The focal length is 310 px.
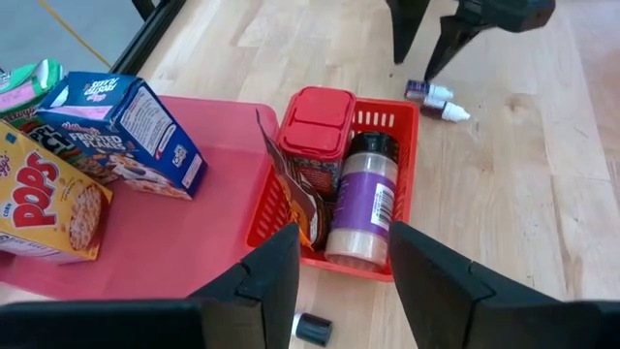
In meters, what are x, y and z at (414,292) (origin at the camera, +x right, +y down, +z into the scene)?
(0.028, 0.031, 0.085)

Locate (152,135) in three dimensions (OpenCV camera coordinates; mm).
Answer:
(-127, -33, 247)

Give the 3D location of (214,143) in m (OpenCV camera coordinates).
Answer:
(-0.105, -0.036, 0.338)

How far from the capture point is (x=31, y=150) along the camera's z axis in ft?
0.809

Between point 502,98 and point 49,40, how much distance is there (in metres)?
2.679

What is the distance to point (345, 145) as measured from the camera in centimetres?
23.6

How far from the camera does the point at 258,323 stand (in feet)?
0.190

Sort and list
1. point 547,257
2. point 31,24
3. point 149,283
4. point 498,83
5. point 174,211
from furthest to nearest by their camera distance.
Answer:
1. point 31,24
2. point 498,83
3. point 174,211
4. point 149,283
5. point 547,257

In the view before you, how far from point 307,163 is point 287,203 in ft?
0.183

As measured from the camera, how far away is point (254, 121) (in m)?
0.293

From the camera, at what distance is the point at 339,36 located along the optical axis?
1.337ft

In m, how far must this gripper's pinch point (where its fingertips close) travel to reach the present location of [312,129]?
0.135

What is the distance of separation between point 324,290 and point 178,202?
0.170m

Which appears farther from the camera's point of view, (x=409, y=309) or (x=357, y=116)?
(x=357, y=116)

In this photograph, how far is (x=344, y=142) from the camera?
0.748 feet

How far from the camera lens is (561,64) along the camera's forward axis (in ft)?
1.119

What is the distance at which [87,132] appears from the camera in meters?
0.229

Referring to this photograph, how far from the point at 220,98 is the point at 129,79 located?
0.156 meters

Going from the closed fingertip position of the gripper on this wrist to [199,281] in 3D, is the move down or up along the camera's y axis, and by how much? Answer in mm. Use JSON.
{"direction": "down", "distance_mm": 72}

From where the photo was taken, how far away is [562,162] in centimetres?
28.6

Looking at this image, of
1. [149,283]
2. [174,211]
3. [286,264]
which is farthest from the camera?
[174,211]

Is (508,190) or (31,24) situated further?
(31,24)

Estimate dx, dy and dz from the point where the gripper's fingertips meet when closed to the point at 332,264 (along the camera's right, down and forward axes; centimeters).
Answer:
(0.4, 3.9, 10.1)

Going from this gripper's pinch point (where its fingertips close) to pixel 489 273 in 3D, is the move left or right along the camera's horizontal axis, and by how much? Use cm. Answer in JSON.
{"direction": "right", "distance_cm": 2.9}

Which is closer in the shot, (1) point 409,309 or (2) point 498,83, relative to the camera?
(1) point 409,309

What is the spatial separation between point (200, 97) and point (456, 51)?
29.1 centimetres

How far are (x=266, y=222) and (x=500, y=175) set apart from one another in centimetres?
21.6
